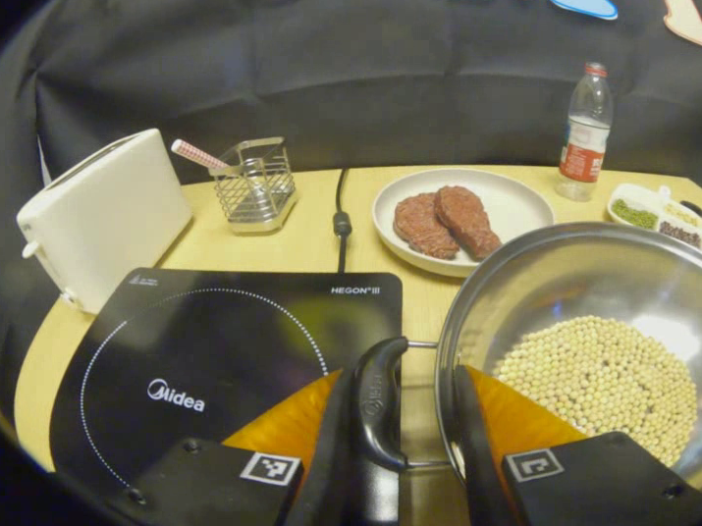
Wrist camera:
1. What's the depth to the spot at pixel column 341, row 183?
0.463 m
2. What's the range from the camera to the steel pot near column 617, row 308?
0.197 m
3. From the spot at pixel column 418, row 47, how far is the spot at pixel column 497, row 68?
0.134 m
